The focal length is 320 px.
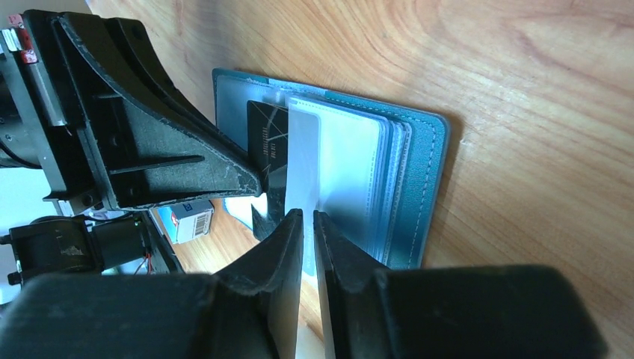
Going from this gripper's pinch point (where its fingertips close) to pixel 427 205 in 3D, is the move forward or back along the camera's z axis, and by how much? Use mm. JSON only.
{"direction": "back", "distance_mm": 34}

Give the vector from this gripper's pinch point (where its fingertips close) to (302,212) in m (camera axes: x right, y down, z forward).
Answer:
(0.001, -0.002, 0.005)

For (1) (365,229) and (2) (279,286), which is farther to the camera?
(1) (365,229)

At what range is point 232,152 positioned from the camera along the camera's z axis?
0.177 metres

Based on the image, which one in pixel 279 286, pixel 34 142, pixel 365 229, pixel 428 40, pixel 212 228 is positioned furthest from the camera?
pixel 212 228

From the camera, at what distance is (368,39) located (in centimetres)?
12.3

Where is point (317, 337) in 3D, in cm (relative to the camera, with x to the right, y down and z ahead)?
(0.2, 9.8, 19.6)

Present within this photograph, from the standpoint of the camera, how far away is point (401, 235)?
12.5 cm

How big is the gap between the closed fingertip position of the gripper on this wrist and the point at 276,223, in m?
0.037

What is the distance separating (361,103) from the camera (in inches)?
5.11

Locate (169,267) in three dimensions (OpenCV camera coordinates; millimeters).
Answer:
(-186, 116, 412)

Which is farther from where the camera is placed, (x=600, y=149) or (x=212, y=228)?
(x=212, y=228)

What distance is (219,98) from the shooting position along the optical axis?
205mm

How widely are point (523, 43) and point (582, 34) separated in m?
0.013

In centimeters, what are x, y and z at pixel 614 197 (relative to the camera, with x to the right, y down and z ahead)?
(7.6, 0.5, 8.0)

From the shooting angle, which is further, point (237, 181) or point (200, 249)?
point (200, 249)

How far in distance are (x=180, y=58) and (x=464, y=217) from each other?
0.248 m

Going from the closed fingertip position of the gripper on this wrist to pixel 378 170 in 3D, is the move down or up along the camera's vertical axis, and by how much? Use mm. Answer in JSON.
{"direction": "up", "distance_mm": 21}

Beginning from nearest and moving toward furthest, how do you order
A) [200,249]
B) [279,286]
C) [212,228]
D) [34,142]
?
[279,286] → [34,142] → [212,228] → [200,249]

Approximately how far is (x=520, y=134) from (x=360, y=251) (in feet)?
0.189

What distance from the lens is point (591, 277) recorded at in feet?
0.286

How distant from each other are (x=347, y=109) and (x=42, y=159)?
0.153m

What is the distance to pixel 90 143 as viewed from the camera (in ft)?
0.535

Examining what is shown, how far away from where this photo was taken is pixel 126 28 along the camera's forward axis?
0.571ft

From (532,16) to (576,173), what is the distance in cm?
4.3

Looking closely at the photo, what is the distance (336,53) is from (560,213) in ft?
0.327

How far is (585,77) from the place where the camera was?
79 millimetres
